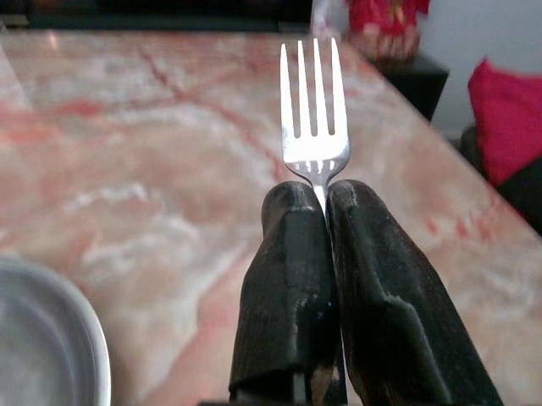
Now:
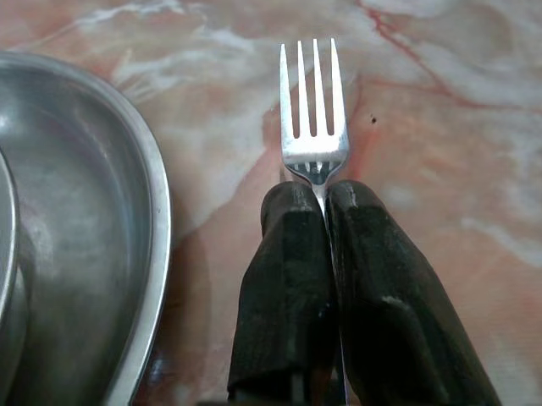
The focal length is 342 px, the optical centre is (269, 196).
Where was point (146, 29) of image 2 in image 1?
[116, 215]
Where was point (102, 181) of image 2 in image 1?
[58, 364]
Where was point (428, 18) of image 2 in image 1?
hidden
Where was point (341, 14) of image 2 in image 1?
hidden
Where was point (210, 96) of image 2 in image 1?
[158, 279]
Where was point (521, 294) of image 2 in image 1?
out of view
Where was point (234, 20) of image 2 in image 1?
[186, 209]
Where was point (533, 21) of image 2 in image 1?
[404, 214]
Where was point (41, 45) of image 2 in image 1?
[29, 228]
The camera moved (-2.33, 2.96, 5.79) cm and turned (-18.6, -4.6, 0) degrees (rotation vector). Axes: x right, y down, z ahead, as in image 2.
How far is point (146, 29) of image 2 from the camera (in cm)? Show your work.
Match in image 1: (116, 215)
Lens distortion: small
Without the rotation = (116, 215) rotated by (18.6, 4.6, 0) degrees = (143, 103)
Shift in y = 103 - 29 = 74 px
Pixels from centre = 103 - 196 = -93 px
Depth = (focal length * move down - pixels from centre * move ahead) / shift = (342 * 2.96 - (-93) * 5.79) / 74 = (1012.32 - (-538.47)) / 74 = 1550.79 / 74 = 21.0 cm
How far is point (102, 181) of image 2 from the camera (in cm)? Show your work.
Match in image 1: (58, 364)
Lens distortion: small
Without the rotation = (58, 364) rotated by (18.6, 4.6, 0) degrees = (111, 237)
Shift in y = 237 - 181 = 56 px
Pixels from centre = 237 - 196 = 41 px
Depth = (focal length * move down - pixels from centre * move ahead) / shift = (342 * 2.96 - 41 * 5.79) / 56 = (1012.32 - 237.39) / 56 = 774.93 / 56 = 13.8 cm
